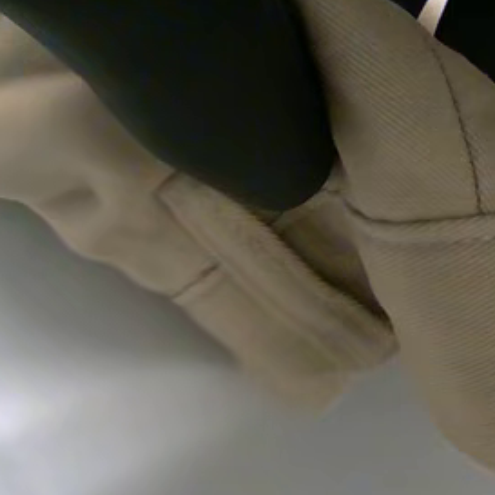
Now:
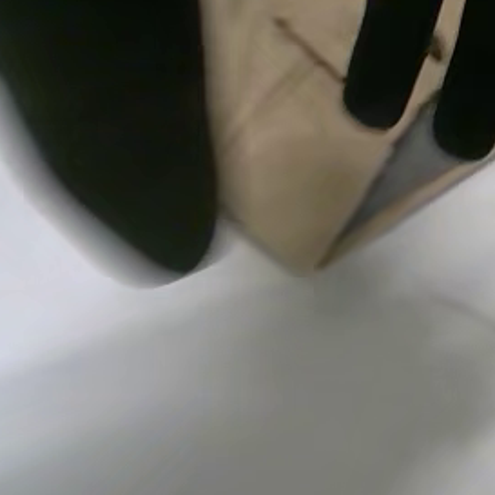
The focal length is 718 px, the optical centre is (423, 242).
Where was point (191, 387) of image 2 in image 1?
out of view
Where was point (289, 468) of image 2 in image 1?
out of view
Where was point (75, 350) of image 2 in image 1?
out of view
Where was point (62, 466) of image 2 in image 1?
out of view
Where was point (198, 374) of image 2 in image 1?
out of view
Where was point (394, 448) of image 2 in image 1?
out of view
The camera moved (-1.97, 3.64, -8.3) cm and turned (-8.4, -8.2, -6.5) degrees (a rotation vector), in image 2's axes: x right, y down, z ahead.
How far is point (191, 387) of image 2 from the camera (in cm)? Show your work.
Same point in image 1: out of view, so can't triangulate
Depth by eye: about 18.5 cm
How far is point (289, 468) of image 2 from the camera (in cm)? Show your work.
Same point in image 1: out of view, so can't triangulate
Depth by eye: about 18.5 cm
